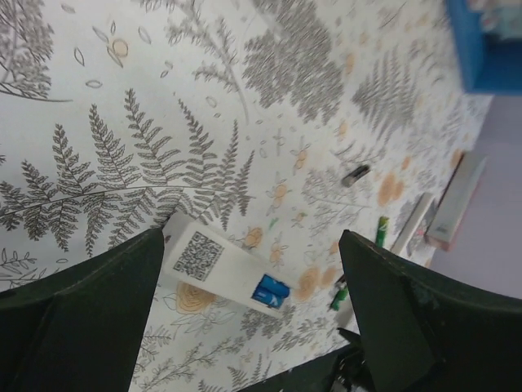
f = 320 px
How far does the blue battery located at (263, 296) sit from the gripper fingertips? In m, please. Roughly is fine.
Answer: 0.12 metres
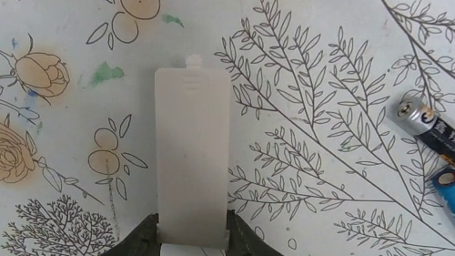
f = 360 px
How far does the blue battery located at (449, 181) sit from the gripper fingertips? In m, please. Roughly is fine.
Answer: 0.10 metres
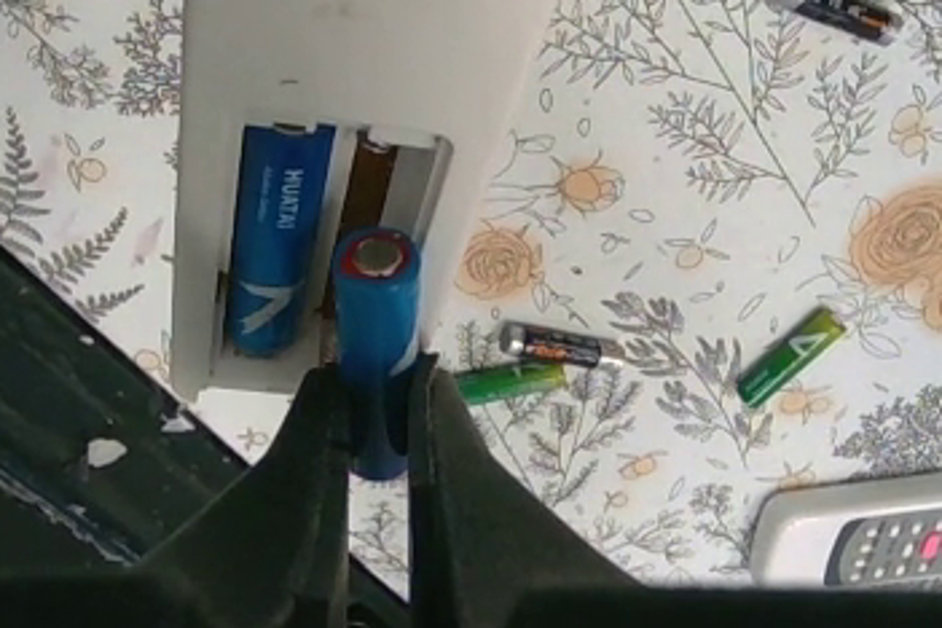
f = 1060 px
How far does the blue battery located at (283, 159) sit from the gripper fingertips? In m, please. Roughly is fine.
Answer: 0.04 metres
